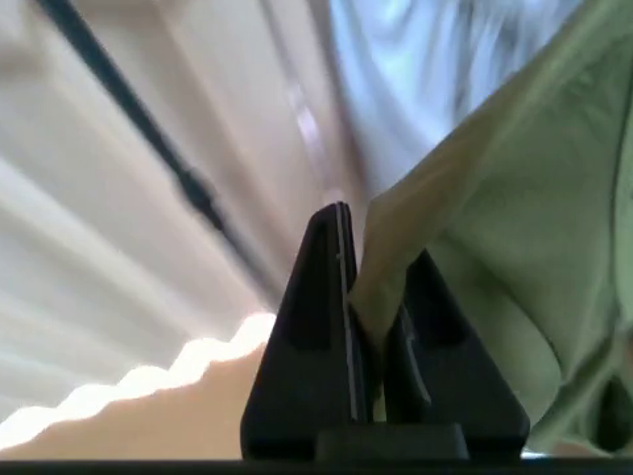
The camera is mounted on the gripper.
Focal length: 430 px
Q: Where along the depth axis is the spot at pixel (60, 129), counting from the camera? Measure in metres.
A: Around 0.597 metres.
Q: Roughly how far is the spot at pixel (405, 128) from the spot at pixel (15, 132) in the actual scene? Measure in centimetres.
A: Approximately 52.8 centimetres.
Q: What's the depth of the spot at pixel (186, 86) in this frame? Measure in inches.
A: Approximately 24.5 inches.
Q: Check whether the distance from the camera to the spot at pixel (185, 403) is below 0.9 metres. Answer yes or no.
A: no
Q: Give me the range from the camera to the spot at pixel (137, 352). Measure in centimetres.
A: 118.4 centimetres from the camera.
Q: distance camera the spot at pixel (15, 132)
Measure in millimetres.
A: Maybe 557 millimetres.
